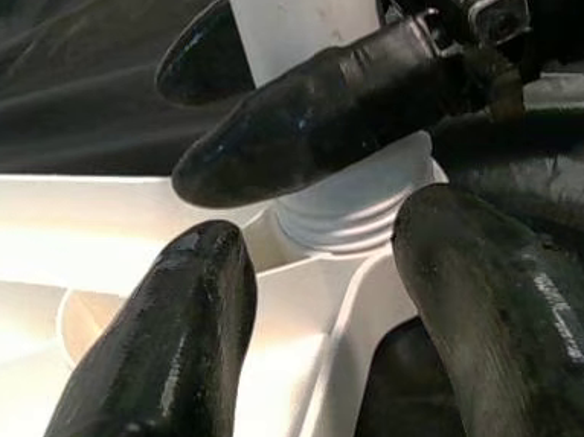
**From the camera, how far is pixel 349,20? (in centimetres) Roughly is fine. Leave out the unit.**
14

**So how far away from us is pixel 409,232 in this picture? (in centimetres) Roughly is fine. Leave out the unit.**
10

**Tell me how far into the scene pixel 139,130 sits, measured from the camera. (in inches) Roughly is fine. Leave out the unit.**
12

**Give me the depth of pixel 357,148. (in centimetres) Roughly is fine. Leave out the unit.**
14

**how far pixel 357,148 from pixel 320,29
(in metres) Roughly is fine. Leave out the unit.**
0.03

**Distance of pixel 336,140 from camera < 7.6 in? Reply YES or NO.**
YES.

